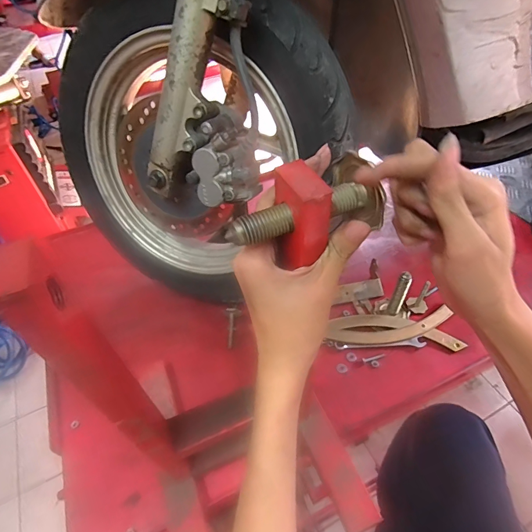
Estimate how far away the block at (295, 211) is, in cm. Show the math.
Edge pixels: (228, 241), (369, 165)
Actual size ≈ 10.3 cm
Size in the image = sqrt((369 - 228)^2 + (241 - 165)^2) = 160 px
Focal length ≈ 360 px
Depth = focal length * actual size / size in the image = 360 * 10.3 / 160 = 23.2 cm
